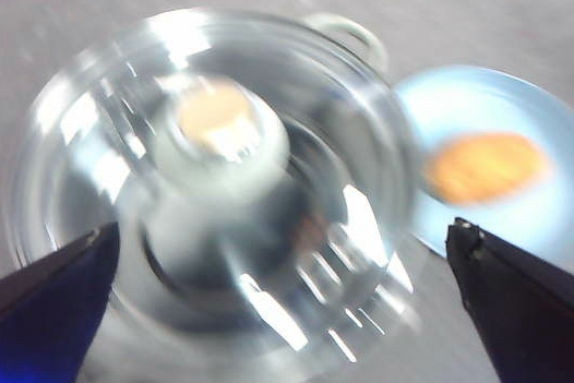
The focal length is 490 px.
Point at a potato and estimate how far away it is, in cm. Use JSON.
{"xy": [485, 166], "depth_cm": 41.4}
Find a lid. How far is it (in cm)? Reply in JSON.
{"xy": [92, 146], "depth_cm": 33.3}
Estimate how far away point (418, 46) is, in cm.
52.4
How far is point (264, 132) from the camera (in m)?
0.268
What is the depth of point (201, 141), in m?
0.242
